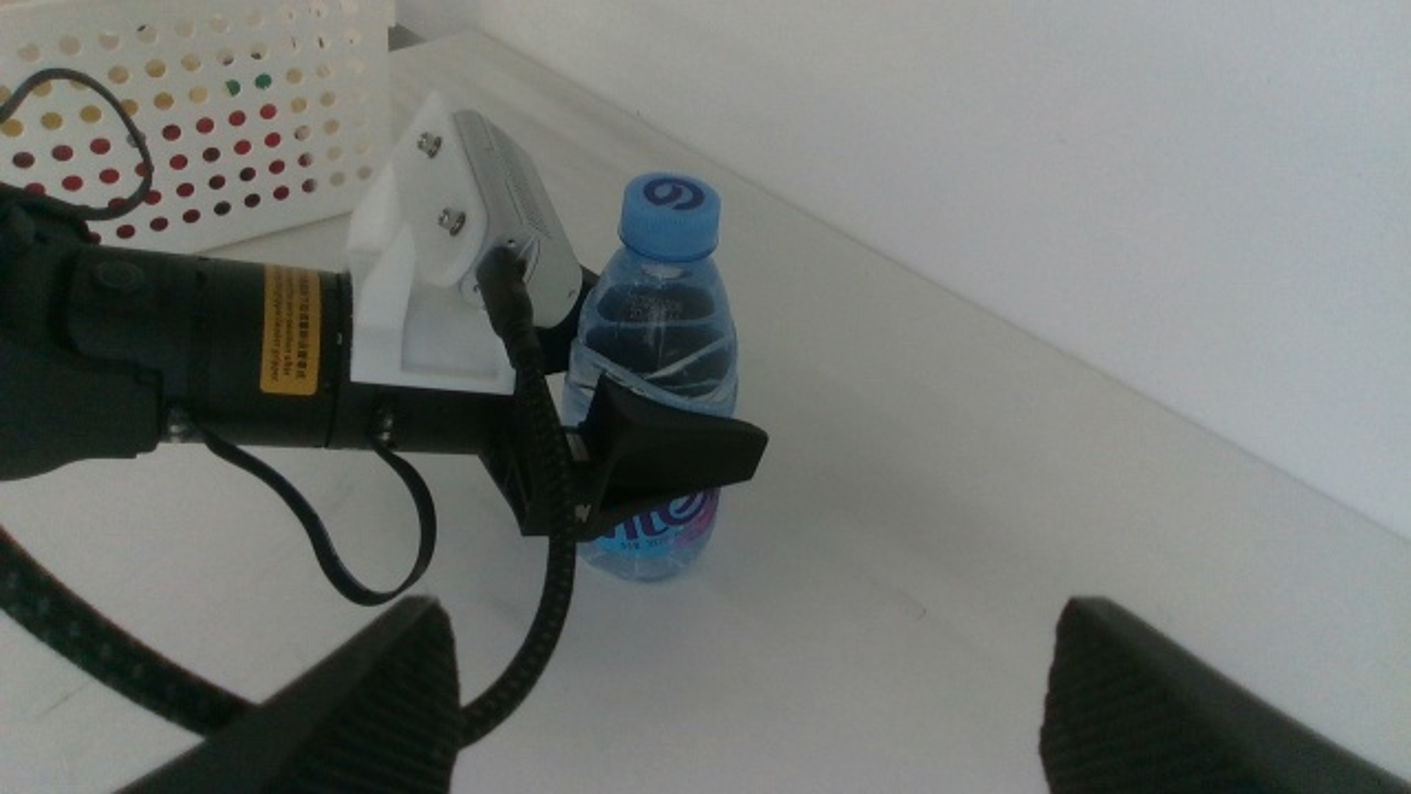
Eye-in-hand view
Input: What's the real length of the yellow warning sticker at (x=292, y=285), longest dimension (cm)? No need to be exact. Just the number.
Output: 4
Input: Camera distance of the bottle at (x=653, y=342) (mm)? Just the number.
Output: 321
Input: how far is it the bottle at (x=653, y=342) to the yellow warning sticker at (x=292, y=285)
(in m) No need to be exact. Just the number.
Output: 0.11
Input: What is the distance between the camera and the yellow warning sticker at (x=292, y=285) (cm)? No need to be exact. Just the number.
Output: 29
